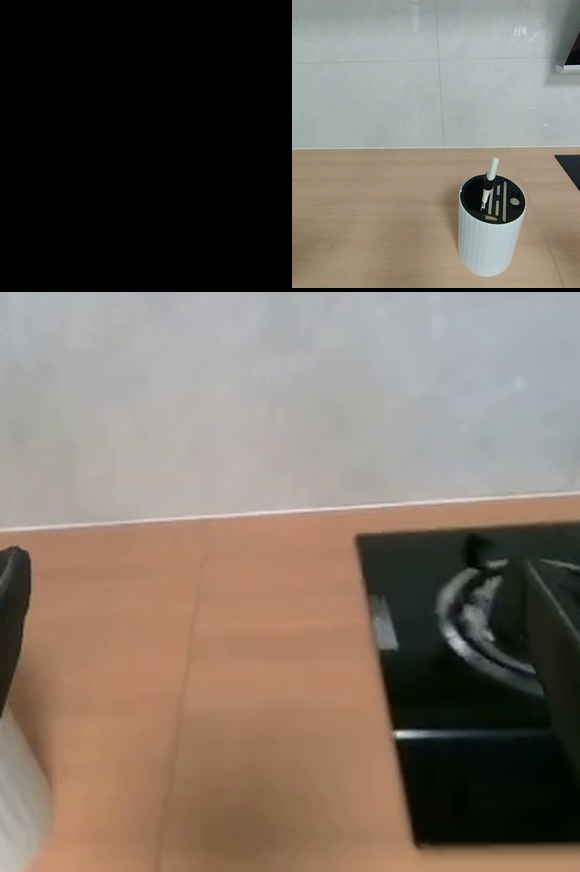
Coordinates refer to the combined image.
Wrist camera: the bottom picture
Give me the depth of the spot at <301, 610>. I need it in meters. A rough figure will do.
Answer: 0.69 meters, roughly.
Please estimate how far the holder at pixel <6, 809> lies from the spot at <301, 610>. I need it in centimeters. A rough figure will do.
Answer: roughly 36 centimeters
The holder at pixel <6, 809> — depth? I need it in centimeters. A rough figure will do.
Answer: Roughly 44 centimeters from the viewpoint.
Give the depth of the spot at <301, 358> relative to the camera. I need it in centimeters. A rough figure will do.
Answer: About 72 centimeters.
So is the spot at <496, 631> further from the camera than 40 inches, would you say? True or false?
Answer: False
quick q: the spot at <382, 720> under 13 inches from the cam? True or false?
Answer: False
